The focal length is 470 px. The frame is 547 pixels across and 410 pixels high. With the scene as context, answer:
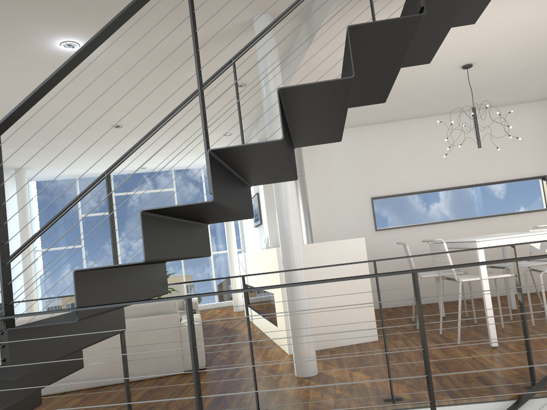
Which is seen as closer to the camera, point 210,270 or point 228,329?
point 228,329

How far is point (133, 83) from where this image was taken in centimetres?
411

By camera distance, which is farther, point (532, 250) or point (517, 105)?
point (517, 105)

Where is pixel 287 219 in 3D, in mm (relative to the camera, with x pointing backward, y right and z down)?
(-3079, 92, 15)

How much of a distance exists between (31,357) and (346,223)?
4408 millimetres

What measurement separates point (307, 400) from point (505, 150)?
4.32 m

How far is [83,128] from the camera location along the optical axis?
5193 mm

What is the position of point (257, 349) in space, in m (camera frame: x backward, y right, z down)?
(-4.07, -0.14, 1.14)

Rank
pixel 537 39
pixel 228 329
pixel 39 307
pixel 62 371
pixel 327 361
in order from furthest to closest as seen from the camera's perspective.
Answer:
1. pixel 39 307
2. pixel 228 329
3. pixel 537 39
4. pixel 327 361
5. pixel 62 371

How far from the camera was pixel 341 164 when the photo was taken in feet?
18.8

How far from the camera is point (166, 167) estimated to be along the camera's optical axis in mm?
7832

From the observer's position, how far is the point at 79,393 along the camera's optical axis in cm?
329

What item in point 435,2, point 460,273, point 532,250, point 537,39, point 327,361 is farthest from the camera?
point 532,250

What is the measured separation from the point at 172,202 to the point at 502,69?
5.45 metres

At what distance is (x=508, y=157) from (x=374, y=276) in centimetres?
491

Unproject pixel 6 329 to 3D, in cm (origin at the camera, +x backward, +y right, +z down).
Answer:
(-156, -88, 37)

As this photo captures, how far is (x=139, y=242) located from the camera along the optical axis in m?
7.88

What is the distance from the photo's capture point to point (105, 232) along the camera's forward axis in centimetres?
779

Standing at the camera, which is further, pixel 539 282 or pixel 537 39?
pixel 539 282

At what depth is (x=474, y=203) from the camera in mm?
5649

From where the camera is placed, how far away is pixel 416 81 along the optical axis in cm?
431

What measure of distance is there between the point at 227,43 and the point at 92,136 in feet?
8.86

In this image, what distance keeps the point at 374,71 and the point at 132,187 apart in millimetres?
6626
